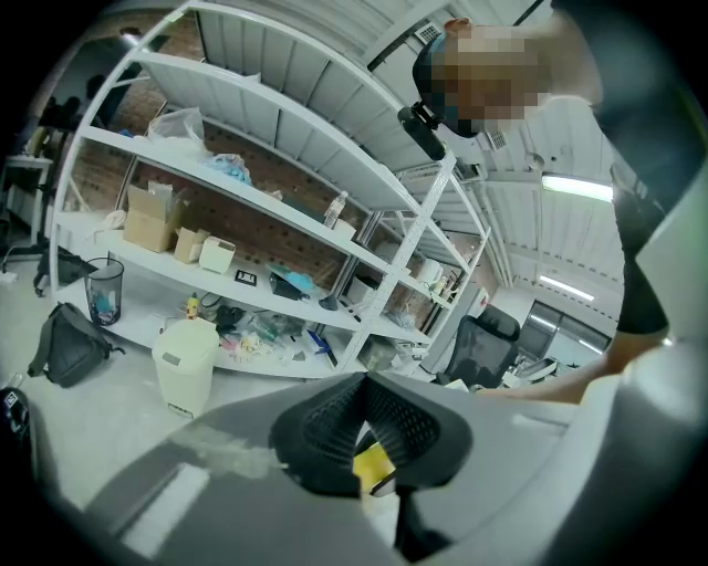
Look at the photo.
Q: Give me the range from the camera to the spot at (x=448, y=259). [cm] Roughly is fine.
A: I'd estimate 152 centimetres.
Q: Under 180 centimetres from the camera, the spot at (x=267, y=271)? (yes/no)
A: yes
Q: The spot at (x=450, y=234) and the spot at (x=253, y=202): which one is nearer to the camera?
A: The spot at (x=253, y=202) sits closer.
Q: Any idea how far the spot at (x=335, y=143) is from the spot at (x=450, y=234)? [cm] Roughly is fine.
A: About 201 centimetres, straight-line.
Q: Looking at this photo, is the spot at (x=392, y=182) farther from the camera than the spot at (x=272, y=318)? (yes/no)
A: no
